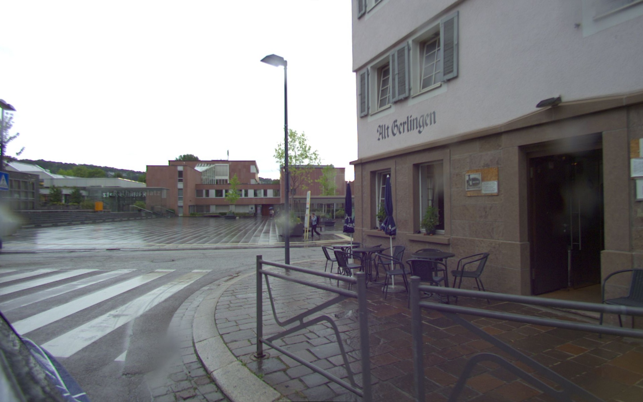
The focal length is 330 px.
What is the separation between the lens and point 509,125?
5.19 m

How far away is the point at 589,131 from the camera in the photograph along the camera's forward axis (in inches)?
169

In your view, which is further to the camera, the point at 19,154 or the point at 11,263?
the point at 19,154

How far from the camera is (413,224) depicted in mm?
7133

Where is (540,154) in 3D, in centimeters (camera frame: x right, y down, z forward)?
(336, -66, 501)

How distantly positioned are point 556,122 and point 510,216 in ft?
4.77

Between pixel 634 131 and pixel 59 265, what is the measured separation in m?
13.9

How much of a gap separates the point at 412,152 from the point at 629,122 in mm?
3512

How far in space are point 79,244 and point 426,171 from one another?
59.4ft

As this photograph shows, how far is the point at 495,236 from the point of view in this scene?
215 inches

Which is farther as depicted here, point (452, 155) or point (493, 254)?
point (452, 155)

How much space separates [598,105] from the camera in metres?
4.17

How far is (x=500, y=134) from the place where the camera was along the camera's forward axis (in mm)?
5393

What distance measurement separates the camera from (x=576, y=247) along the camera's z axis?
17.9 ft

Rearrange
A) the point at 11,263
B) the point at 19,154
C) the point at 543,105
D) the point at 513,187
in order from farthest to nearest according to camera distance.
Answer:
1. the point at 19,154
2. the point at 11,263
3. the point at 513,187
4. the point at 543,105

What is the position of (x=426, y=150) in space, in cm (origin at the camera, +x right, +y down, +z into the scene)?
(222, -98, 676)

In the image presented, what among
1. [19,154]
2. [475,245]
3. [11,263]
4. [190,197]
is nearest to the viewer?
[475,245]

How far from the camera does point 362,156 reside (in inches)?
351

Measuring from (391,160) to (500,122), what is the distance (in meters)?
2.72

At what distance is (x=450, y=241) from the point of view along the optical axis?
242 inches

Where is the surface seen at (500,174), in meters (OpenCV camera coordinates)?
(2.96, -0.40, 5.38)

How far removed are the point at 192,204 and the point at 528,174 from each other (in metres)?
68.8

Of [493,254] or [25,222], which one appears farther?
[25,222]
